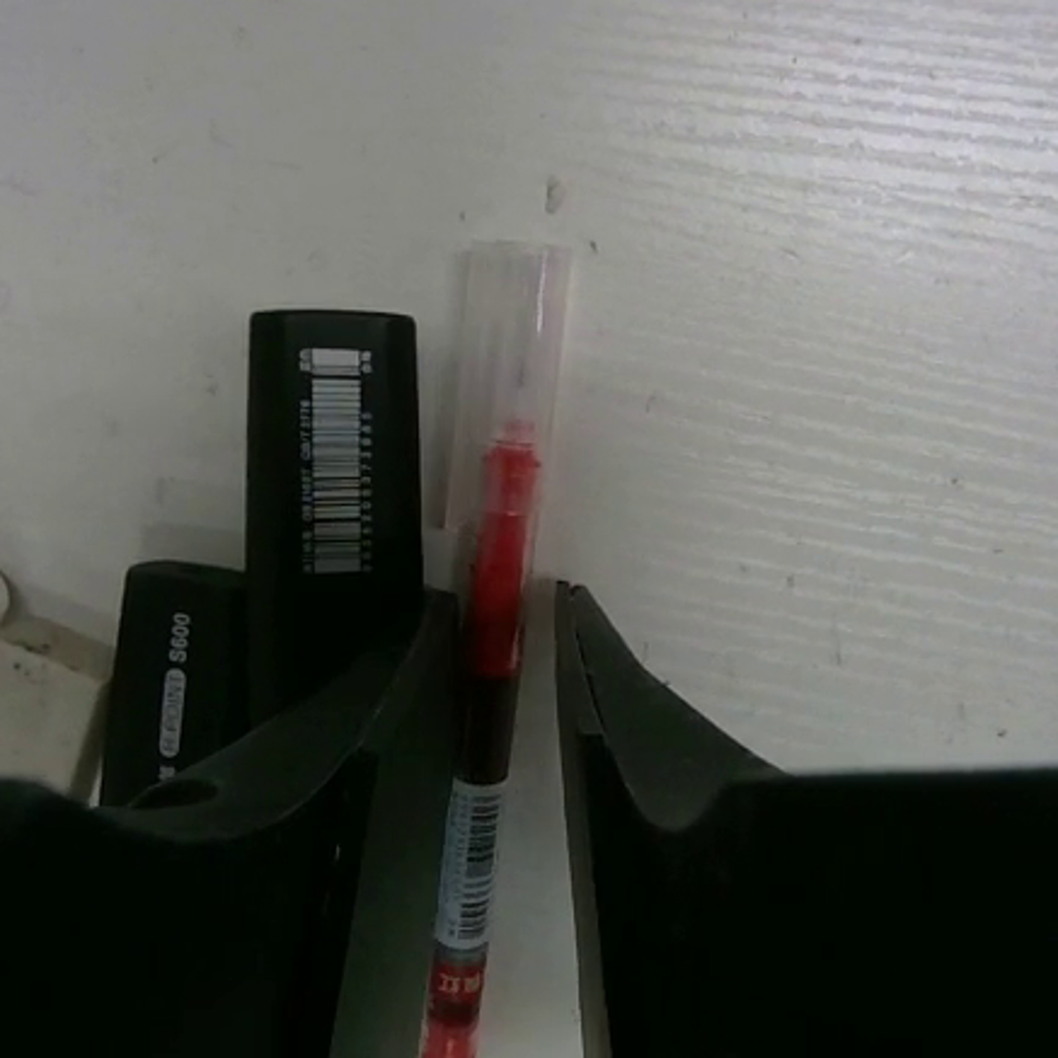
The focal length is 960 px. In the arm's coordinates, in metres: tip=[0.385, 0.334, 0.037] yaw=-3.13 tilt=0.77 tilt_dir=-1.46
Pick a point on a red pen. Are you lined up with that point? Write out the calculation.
Red pen: at (495, 502)
Where the gripper would land if lowered straight down: (506, 607)
Error right in the picture ≈ -0.001 m
Error up in the picture ≈ 0.016 m
Picture right, in the arm's axes = (cos(yaw), sin(yaw)) = (cos(-3.13), sin(-3.13)) = (-1.000, -0.012)
Picture up, in the arm's axes = (-sin(yaw), cos(yaw)) = (0.012, -1.000)
Move = error right × picture right + error up × picture up = -0.001 × (-1.000, -0.012) + 0.016 × (0.012, -1.000) = (0.001, -0.016) m
Target = tip + move = (0.385, 0.334) + (0.001, -0.016) = (0.386, 0.318) m
Distance to move = √(0.001² + (-0.016)²) = 0.016 m
Lined up (within 0.02 m)? 0.016 < 0.02, so yes
